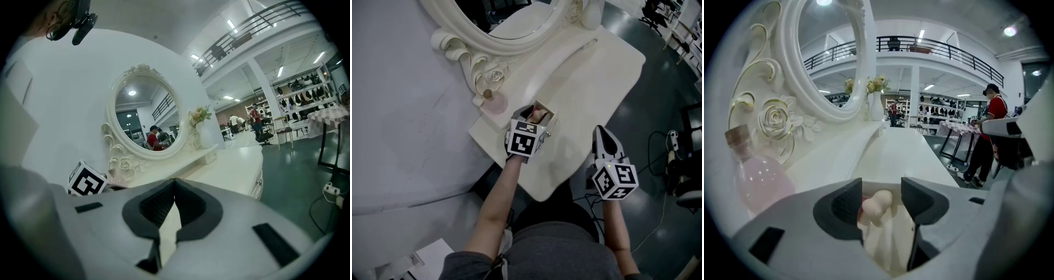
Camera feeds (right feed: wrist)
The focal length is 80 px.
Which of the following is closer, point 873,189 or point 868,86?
point 873,189

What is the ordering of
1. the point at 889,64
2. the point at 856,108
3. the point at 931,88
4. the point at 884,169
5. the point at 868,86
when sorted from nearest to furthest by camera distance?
the point at 884,169
the point at 856,108
the point at 868,86
the point at 889,64
the point at 931,88

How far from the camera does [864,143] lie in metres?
0.25

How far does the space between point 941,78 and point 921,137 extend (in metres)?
3.75

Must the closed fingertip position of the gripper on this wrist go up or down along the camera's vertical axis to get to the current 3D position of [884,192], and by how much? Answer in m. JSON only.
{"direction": "down", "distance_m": 0.047}

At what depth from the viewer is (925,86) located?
11.163 feet

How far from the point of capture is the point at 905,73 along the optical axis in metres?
2.60

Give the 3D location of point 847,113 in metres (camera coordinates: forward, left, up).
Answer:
(0.306, 0.129, 0.101)

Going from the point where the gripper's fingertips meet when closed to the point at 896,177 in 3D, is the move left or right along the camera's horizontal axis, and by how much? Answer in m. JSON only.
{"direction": "right", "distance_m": 0.042}

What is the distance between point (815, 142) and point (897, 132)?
1.791 ft

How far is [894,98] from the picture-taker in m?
4.00

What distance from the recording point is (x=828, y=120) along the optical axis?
21.9 centimetres

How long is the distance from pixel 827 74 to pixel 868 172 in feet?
13.41

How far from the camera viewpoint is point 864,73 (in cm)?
44.0

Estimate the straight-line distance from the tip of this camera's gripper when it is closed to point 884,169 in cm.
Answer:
15.9

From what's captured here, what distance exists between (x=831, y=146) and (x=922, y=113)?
332.7 centimetres

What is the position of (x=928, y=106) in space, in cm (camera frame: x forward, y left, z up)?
(280.6, -188.3, 123.8)

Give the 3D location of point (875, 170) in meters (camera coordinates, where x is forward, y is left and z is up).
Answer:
(0.258, 0.014, -0.104)

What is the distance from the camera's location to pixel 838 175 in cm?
12.0

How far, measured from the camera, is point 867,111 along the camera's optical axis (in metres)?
0.54

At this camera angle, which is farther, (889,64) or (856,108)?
(889,64)

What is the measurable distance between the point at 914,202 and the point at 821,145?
237 mm

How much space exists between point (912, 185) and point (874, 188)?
0.346 feet

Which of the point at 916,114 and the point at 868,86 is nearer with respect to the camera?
the point at 868,86

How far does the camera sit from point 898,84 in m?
3.70

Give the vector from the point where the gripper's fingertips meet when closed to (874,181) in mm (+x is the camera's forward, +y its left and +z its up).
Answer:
(35, 18, -28)

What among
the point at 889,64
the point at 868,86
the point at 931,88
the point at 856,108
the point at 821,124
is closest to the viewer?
the point at 821,124
